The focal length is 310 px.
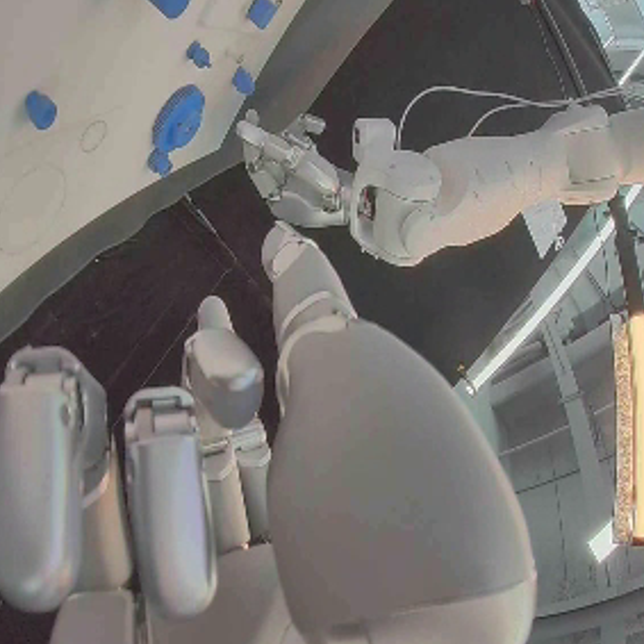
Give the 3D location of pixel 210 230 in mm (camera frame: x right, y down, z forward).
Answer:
(-391, -264, 1028)

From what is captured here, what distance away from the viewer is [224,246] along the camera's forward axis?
1051 millimetres

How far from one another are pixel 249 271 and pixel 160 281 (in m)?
0.326

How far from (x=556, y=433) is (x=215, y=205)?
2894 mm

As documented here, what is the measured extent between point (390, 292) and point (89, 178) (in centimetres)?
97.2

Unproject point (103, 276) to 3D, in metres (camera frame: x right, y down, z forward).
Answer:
(-0.582, -0.111, 0.693)

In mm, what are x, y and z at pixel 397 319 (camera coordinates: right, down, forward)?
(272, -9, 1094)

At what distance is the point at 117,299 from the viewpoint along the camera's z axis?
0.710 meters

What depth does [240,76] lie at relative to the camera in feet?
1.004

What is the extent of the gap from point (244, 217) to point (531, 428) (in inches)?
107.43

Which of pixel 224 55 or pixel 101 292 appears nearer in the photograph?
pixel 224 55

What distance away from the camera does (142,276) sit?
78.8cm

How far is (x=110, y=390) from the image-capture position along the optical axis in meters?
0.632

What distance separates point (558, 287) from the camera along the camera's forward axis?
194.3 cm

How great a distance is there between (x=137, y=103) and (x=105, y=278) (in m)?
0.658

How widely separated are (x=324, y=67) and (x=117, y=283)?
67.5 centimetres

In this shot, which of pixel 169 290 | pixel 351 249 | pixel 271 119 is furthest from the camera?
pixel 351 249

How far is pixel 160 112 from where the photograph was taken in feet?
0.770

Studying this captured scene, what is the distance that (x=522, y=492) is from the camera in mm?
2176

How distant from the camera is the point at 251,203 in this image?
1.021m

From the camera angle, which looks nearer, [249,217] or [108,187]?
[108,187]

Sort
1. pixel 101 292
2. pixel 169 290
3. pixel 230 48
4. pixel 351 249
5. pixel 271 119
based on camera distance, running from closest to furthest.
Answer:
pixel 230 48 → pixel 271 119 → pixel 101 292 → pixel 169 290 → pixel 351 249

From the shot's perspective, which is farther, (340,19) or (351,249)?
(351,249)
